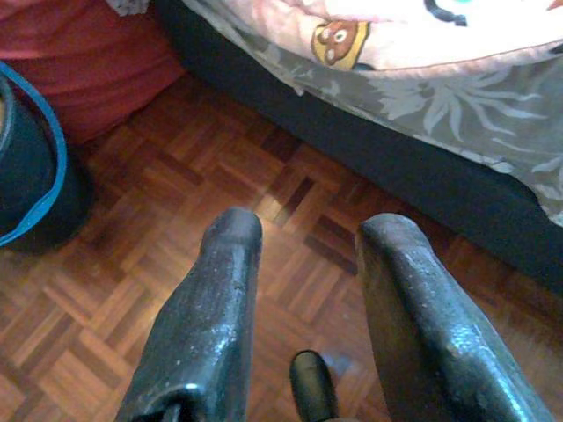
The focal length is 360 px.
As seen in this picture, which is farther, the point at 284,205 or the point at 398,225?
the point at 284,205

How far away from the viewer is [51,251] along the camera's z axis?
758 millimetres

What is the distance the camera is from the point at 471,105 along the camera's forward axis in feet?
1.371

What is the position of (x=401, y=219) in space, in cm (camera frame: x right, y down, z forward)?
(3.2, 0.2, 9.3)

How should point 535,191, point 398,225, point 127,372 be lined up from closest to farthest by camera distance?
point 398,225, point 535,191, point 127,372

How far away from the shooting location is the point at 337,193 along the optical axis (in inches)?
30.09

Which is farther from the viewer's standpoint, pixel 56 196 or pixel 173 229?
pixel 173 229

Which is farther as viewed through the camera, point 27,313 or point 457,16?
point 27,313

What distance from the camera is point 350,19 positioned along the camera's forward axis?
1.260 feet

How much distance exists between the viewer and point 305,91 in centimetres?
58.1

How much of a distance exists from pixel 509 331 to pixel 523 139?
433mm

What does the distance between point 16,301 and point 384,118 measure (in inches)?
31.26

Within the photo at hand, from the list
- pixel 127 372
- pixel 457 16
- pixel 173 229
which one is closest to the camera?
pixel 457 16

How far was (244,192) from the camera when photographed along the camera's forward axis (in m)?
0.778

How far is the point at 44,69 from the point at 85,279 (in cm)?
40.8

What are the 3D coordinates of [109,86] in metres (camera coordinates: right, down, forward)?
(-0.371, -0.269, 0.757)

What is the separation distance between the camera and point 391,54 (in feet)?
1.185

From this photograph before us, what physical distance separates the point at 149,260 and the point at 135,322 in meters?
0.124

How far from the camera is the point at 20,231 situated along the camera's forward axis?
0.570 metres

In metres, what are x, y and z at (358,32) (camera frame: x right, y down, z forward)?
(0.084, -0.195, 0.380)

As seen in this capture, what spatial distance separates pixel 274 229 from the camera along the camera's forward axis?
0.748 metres

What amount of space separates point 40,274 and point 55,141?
1.044ft

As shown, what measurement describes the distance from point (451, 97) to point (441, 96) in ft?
0.041
